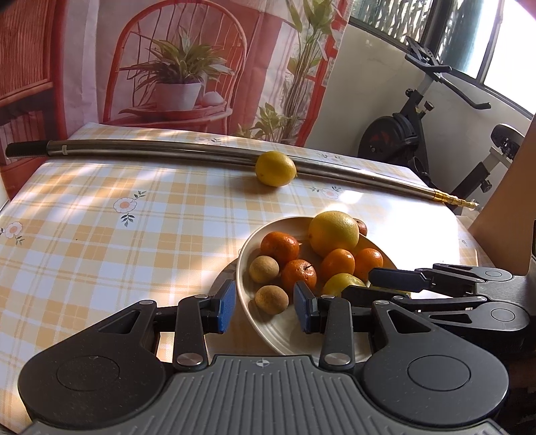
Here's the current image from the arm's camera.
1. Which edge of the image, left or right, should be trimmed inward to remove the exercise bike at (393, 139) while keeping the round orange fruit at (296, 271)?
right
2. Suppose the lemon at (274, 168) and the exercise bike at (393, 139) swapped spots. In the image, which side of the exercise bike at (393, 139) would the lemon at (274, 168) then be on: left or right?
right
3. Suppose the lemon at (274, 168) and the exercise bike at (393, 139) traded spots. Would the lemon at (274, 168) then be farther from the camera than the exercise bike at (393, 139)?
yes
4. To drag a selection box from the center of the round orange fruit at (296, 271) to the center of the lemon at (274, 168) in top-origin pixel coordinates, would the y displacement be negative or positive?
negative
